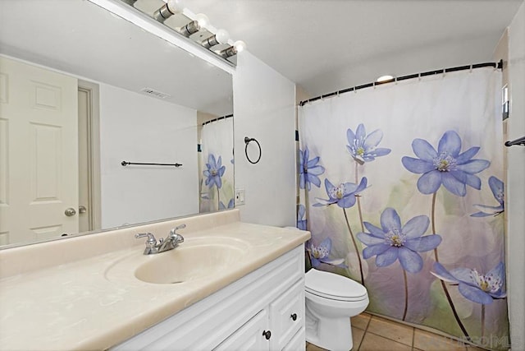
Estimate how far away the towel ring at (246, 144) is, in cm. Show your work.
Edges: (252, 137), (253, 164)
Real size: about 19.6 cm
Apparent size = sqrt((253 - 252)^2 + (164 - 137)^2) = 27 px
Focal length: about 240 px
Depth = focal length * real size / apparent size = 240 * 19.6 / 27 = 174.2 cm
